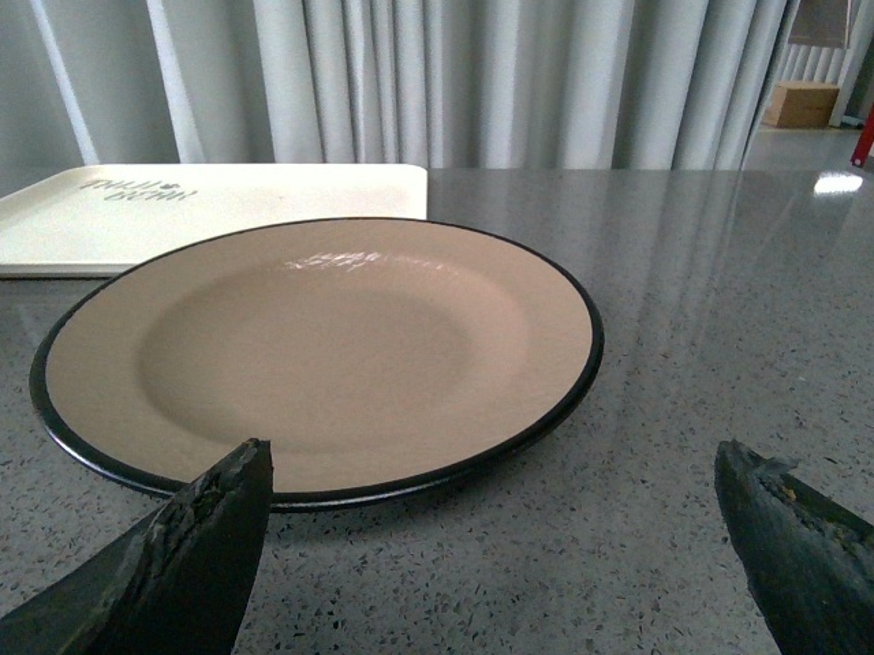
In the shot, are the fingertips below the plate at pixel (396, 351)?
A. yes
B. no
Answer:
A
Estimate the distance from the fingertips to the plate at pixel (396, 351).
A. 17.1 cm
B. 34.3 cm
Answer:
A
